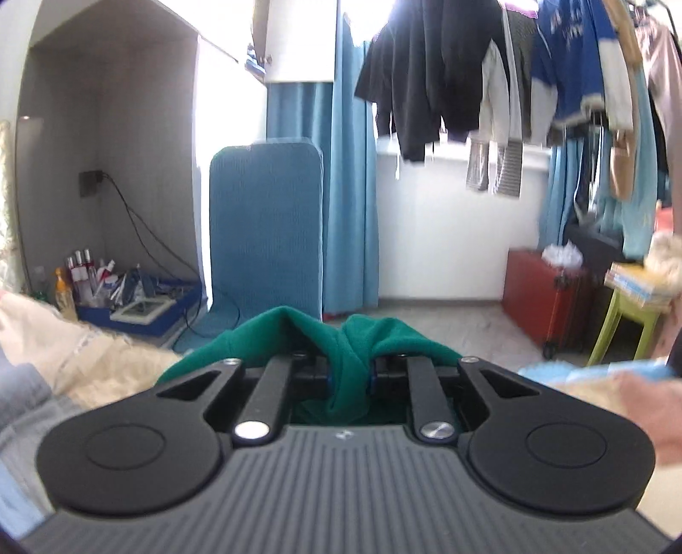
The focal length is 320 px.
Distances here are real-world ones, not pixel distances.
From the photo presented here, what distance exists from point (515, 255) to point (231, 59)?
5.801 feet

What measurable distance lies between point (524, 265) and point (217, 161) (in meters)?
1.59

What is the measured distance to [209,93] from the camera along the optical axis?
0.94 m

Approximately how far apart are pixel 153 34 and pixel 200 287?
886 millimetres

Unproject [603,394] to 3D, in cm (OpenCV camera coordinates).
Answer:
(31.4, 15.1, 27.2)

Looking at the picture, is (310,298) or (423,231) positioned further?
(423,231)

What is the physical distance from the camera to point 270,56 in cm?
144.1

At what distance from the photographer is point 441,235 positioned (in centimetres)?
178.7

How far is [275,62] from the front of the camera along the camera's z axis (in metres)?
1.45

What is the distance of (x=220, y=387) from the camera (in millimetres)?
70

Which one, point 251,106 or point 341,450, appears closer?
point 341,450

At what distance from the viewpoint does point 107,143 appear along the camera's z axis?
35.05 inches

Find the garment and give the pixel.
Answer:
[341,337]

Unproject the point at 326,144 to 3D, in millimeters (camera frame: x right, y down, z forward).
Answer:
(-113, -686, 1624)

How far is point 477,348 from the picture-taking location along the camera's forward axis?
1.46 meters

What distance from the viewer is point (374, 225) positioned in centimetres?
173.6

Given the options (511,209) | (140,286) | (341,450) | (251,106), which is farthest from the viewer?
(511,209)

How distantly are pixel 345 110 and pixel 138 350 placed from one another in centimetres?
154.2
